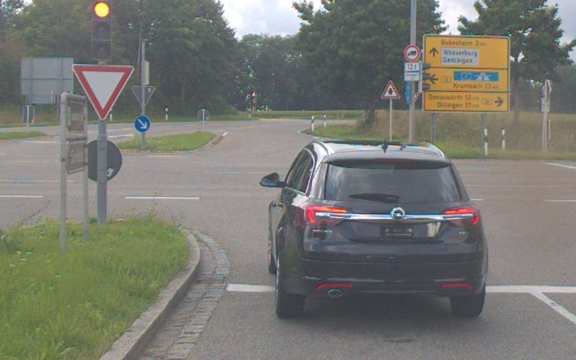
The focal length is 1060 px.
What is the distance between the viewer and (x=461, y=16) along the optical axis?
56849 millimetres

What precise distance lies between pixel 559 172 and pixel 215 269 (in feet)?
71.8

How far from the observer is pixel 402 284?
827cm

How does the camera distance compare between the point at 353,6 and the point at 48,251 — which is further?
the point at 353,6

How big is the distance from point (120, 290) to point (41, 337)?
1854 mm

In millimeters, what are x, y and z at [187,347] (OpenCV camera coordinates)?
(-716, 1149, 7824)

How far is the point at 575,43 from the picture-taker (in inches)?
2250

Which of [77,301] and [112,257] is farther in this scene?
[112,257]

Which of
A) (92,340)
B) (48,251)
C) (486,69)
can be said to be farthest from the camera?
(486,69)

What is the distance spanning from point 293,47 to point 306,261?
63141mm

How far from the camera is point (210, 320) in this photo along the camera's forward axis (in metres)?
8.96

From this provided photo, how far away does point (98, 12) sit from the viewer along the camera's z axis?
266ft

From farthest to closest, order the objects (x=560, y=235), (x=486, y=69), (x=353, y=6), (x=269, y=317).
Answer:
(x=353, y=6) → (x=486, y=69) → (x=560, y=235) → (x=269, y=317)

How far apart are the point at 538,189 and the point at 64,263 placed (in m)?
17.3

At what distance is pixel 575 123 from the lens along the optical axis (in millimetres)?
55741

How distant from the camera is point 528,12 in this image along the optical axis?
55.6 meters

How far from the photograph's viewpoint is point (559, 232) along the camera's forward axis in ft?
55.4

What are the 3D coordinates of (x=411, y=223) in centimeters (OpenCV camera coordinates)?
(98, 33, 840)

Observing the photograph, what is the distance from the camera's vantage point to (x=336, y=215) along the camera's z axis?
8.25 metres

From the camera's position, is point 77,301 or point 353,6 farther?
point 353,6

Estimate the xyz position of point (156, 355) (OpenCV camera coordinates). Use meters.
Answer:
(-0.90, 1.16, 7.63)

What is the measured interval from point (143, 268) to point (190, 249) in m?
2.23

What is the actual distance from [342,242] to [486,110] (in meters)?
32.7
